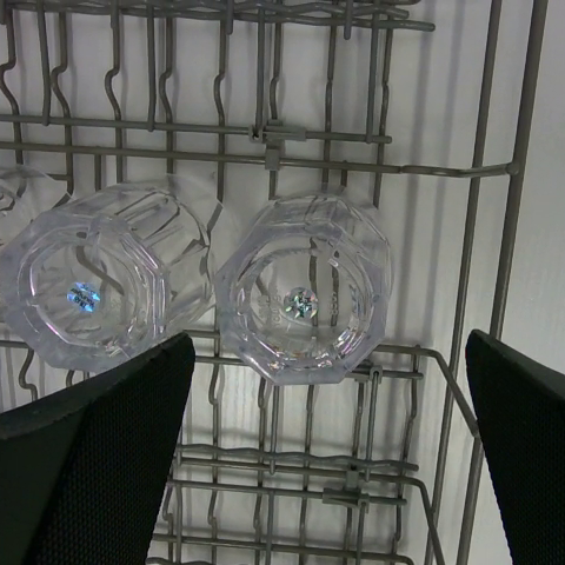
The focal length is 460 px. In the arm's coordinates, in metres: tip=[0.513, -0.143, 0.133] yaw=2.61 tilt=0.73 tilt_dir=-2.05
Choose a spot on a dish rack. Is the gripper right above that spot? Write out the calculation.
Dish rack: at (359, 487)
Where the gripper would land: (337, 288)
Error right in the image ≈ 0.012 m
Error up in the image ≈ -0.127 m
Image right, in the arm's axes = (cos(yaw), sin(yaw)) = (cos(2.61), sin(2.61)) = (-0.862, 0.507)
Image up, in the arm's axes = (-sin(yaw), cos(yaw)) = (-0.507, -0.862)
Move = error right · image right + error up · image up = 0.012 · (-0.862, 0.507) + (-0.127) · (-0.507, -0.862) = (0.054, 0.116) m
Goal = tip + move = (0.513, -0.143) + (0.054, 0.116) = (0.567, -0.027) m
Length of the move = √(0.054² + 0.116²) = 0.128 m
Lined up (within 0.02 m)? 0.128 ≥ 0.02, so no
